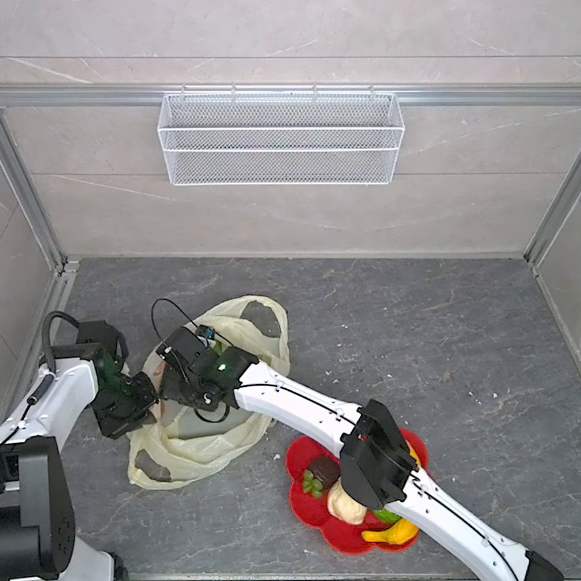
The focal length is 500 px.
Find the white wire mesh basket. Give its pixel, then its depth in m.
(200, 146), 0.952 m
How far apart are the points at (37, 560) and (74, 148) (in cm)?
83.2
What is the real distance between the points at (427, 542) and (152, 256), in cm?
86.4
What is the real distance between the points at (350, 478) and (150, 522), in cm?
38.9
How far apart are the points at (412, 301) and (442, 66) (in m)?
0.488
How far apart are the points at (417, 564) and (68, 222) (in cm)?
101.2
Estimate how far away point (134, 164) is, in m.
1.062
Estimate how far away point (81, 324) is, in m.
0.750
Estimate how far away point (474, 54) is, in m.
0.888
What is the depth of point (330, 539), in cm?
78.5
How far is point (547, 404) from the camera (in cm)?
98.4
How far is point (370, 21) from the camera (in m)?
0.842
